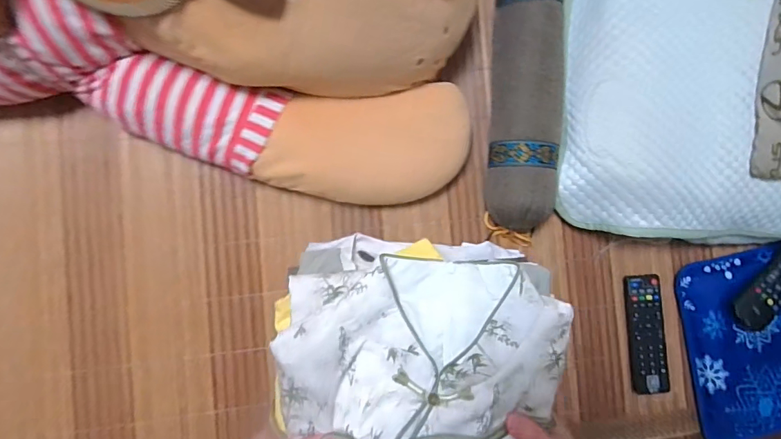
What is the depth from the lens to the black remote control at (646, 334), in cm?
57.6
